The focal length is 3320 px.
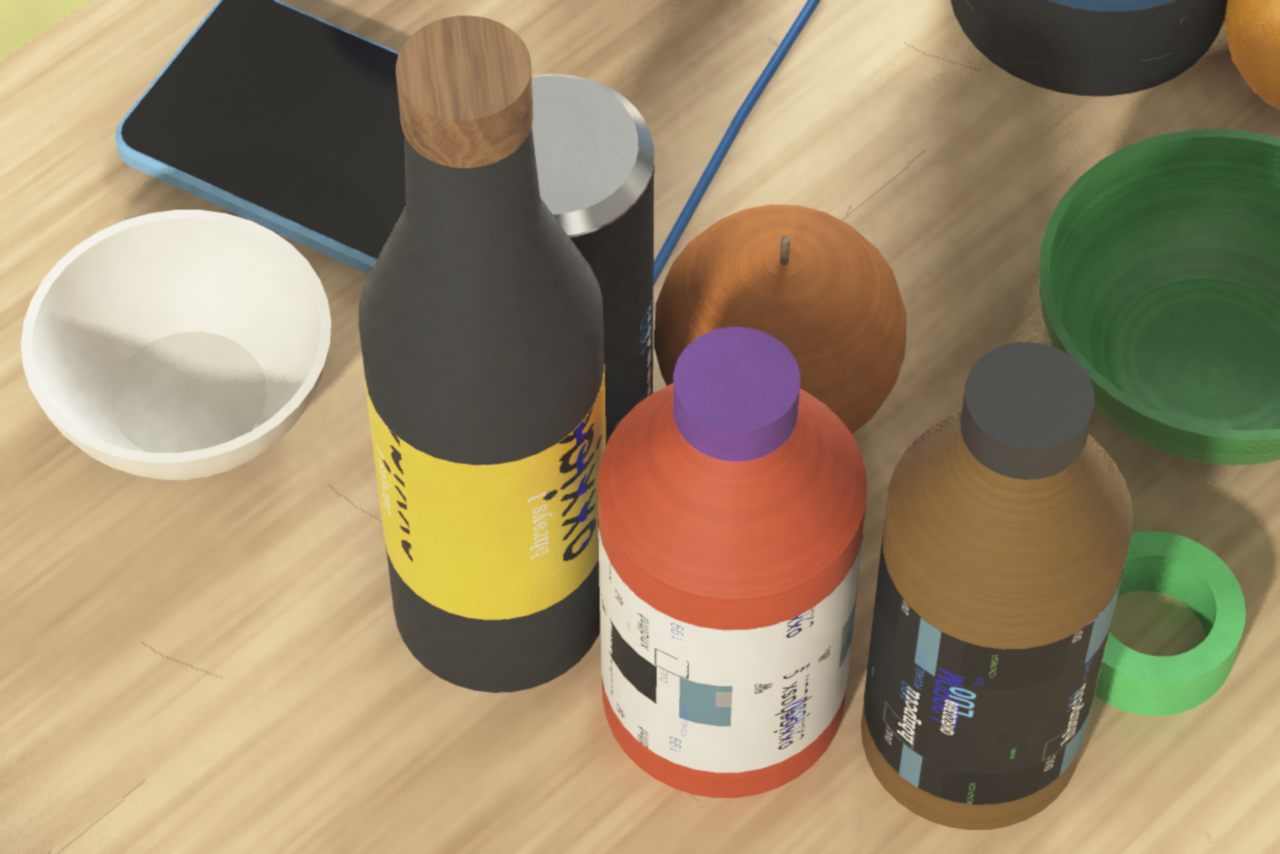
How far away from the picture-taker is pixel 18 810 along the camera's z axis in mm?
891

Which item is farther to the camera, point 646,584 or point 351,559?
point 351,559

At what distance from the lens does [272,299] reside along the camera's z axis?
96.4 cm

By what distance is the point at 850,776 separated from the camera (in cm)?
89.7

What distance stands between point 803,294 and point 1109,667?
13.0cm

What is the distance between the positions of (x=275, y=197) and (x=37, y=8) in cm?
107.3

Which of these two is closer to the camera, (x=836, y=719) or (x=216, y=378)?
(x=836, y=719)

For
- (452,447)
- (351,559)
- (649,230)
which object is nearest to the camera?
(452,447)

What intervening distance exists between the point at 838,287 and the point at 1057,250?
0.079 m

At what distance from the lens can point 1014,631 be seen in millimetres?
800

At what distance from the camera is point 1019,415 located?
0.765 m

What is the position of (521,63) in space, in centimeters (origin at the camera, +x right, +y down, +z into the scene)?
(-2.6, -8.1, 73.6)

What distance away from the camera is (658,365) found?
0.971 meters

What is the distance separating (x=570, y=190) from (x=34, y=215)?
0.763ft

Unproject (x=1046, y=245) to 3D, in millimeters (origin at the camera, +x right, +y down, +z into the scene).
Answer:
(115, -51, 941)

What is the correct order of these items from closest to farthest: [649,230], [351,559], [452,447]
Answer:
[452,447], [649,230], [351,559]

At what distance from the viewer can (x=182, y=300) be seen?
97.2 cm

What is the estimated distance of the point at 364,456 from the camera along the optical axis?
95.4 centimetres

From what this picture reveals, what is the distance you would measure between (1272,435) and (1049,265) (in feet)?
0.265

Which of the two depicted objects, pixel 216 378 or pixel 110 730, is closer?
pixel 110 730

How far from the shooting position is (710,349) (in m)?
0.790

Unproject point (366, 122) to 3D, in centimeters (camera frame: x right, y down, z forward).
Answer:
(-8.3, -9.3, 101.1)

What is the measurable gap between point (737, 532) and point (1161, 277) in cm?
23.5
